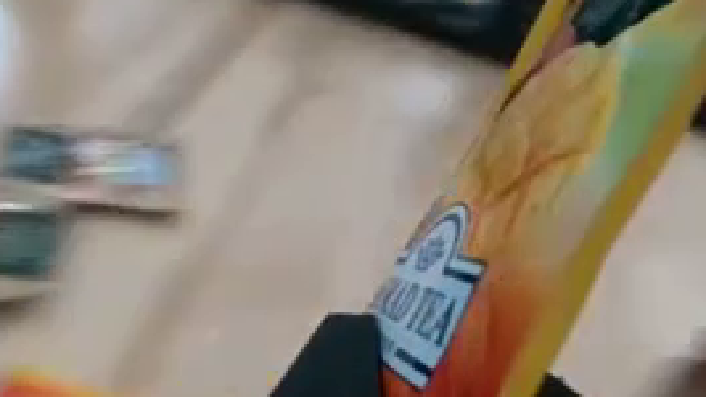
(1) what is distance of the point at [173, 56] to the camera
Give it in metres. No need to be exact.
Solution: Maybe 0.48 m.
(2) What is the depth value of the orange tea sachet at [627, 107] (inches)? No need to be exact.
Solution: That's 3 in.
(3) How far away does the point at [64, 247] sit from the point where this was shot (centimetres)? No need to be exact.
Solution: Roughly 31 cm.
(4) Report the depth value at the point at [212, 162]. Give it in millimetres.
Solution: I'd estimate 394 mm.
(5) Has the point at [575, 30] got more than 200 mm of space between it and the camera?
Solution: Nope.
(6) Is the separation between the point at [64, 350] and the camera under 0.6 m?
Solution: Yep.
